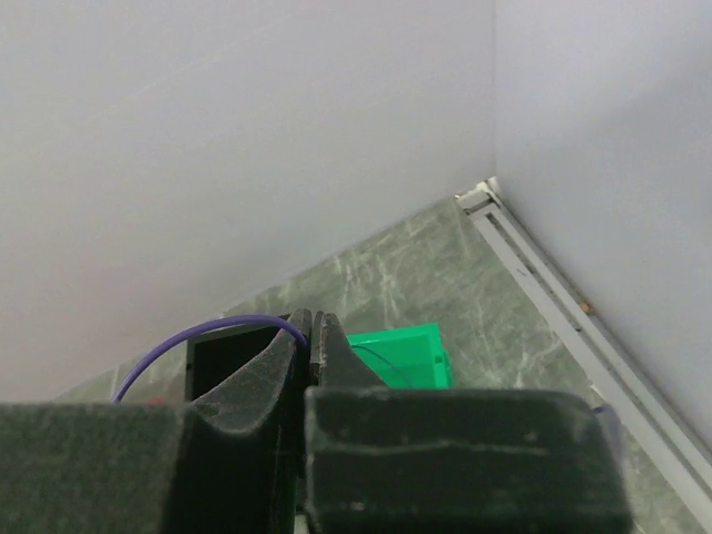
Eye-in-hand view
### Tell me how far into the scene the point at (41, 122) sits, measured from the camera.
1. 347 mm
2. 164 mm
1. 347 mm

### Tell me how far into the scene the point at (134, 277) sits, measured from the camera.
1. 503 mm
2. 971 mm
1. 503 mm

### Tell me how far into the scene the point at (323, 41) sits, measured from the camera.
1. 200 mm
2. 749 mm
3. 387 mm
3. 387 mm

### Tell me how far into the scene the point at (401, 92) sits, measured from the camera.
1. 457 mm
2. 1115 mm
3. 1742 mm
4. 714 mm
1. 457 mm

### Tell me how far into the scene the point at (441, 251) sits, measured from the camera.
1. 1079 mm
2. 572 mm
2. 572 mm

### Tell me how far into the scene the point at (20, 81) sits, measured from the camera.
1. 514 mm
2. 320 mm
2. 320 mm

